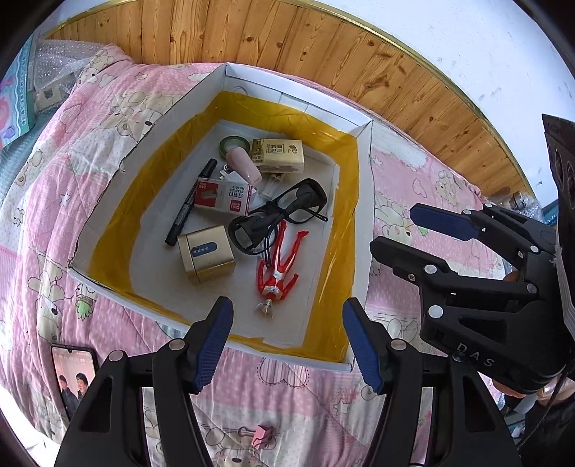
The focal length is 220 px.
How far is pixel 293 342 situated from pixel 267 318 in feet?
0.141

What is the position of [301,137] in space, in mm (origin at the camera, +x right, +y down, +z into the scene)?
(23, -170, 323)

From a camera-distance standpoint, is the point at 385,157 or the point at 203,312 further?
the point at 385,157

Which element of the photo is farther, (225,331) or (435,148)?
(435,148)

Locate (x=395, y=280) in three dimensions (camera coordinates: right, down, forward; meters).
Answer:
(0.177, 0.060, 0.327)

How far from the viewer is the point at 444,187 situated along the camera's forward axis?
0.487 m

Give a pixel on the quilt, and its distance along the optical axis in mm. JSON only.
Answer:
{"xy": [312, 406], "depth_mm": 222}

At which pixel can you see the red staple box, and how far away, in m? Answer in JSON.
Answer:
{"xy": [221, 200], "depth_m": 0.253}

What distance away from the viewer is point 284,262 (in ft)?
0.916

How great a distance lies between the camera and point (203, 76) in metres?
0.346

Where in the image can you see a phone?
[73,377]

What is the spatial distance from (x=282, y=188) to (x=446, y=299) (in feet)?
0.879

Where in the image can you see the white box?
(251, 353)

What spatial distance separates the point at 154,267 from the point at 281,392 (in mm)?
213

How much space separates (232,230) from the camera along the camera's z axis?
10.04 inches

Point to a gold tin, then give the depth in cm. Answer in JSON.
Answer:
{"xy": [207, 256], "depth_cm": 20.8}

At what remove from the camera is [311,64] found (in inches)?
14.45

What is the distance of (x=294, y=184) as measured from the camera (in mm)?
325

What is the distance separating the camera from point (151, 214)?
225 mm

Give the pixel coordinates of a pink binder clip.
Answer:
(262, 435)

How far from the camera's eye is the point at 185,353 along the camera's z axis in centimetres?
6.9

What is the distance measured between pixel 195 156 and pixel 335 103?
21.4 centimetres

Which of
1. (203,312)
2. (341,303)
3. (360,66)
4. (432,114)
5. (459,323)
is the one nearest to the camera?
(459,323)
